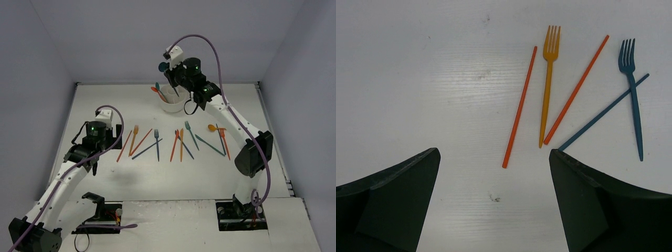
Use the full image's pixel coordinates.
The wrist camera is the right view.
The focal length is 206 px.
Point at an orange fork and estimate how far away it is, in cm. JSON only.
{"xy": [547, 84], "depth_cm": 30.3}
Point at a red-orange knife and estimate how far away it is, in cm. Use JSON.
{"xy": [576, 89], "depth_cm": 30.2}
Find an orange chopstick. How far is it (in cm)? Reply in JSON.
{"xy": [520, 107], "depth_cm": 30.6}
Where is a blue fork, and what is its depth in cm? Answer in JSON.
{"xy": [632, 89], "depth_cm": 29.6}
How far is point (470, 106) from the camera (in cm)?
31.0
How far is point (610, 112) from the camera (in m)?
0.301
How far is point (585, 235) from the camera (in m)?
0.087
